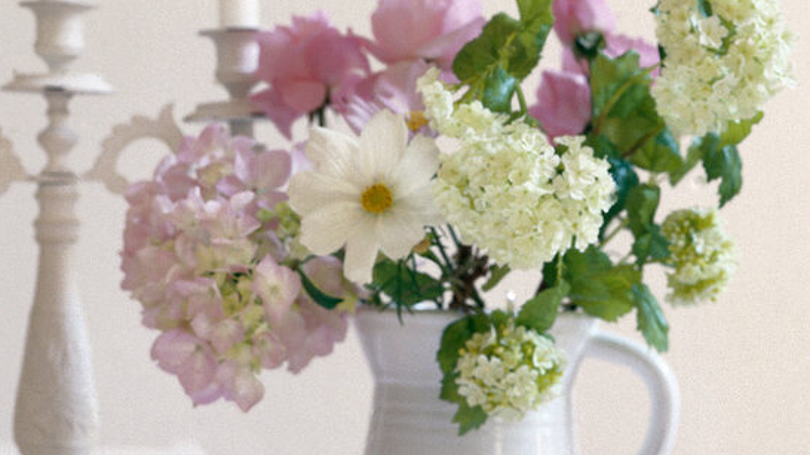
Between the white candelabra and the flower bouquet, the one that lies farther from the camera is the white candelabra.
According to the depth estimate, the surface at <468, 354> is 1.42 meters from the camera.
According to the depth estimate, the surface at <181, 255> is 1.46 meters from the camera.
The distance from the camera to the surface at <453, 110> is 1.37 meters.
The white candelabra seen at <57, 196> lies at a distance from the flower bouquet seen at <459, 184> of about 0.31 meters.
